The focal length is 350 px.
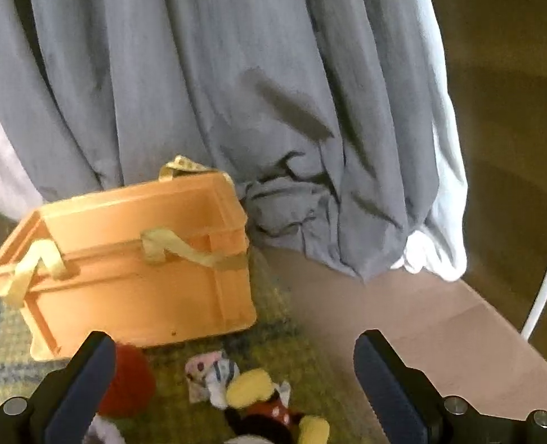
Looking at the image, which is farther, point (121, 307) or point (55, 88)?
point (55, 88)

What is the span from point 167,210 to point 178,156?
0.258 feet

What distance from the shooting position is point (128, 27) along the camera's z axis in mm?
374

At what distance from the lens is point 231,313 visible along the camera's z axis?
0.391 meters

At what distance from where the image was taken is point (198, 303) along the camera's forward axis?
0.372m

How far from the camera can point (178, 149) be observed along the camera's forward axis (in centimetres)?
48.7

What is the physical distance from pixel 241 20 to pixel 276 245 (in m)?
0.354

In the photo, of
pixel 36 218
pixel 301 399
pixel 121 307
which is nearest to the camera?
pixel 301 399

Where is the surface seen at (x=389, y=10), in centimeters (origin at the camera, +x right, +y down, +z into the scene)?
(14.5, -25.2, 34.3)

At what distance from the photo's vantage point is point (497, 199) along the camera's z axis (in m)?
0.381

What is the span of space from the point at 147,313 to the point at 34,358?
0.165 m

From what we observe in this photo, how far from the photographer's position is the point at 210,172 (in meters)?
0.485

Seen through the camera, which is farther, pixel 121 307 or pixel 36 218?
pixel 36 218

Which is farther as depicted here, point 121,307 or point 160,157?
point 160,157

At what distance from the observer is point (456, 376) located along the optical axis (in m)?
0.312

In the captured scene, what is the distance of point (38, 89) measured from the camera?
0.381 meters

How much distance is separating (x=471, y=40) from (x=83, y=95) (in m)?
0.536

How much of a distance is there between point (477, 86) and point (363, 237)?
0.878 ft

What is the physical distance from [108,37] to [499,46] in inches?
19.78

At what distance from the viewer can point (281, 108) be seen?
18.94 inches

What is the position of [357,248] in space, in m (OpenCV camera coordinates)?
(0.122, 0.037, 0.490)

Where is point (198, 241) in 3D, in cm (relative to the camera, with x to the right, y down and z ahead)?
(-7.0, 1.8, 32.3)

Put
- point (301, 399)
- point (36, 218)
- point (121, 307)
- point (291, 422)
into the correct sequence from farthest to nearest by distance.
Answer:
point (36, 218) > point (121, 307) > point (301, 399) > point (291, 422)
